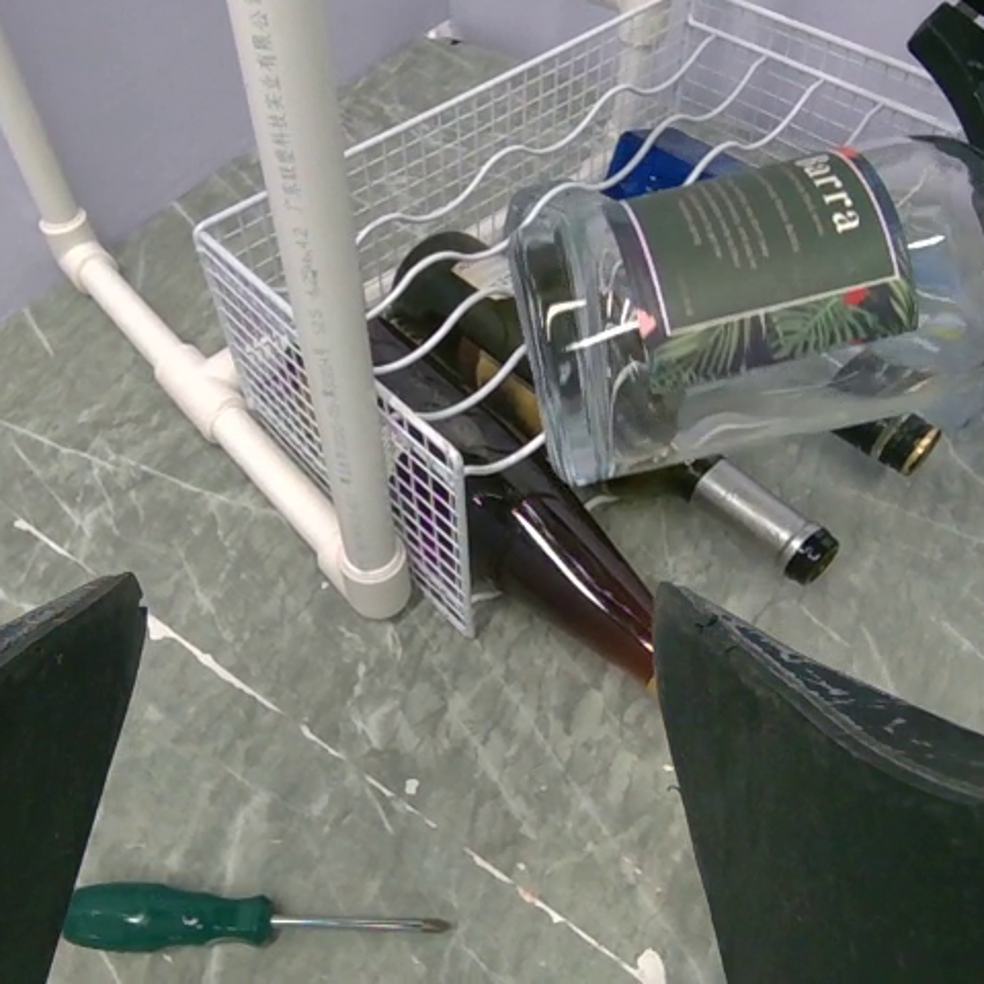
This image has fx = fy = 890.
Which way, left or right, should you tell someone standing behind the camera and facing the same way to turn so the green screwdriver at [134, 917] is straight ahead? left
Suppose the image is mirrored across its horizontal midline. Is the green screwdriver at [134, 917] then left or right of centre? left
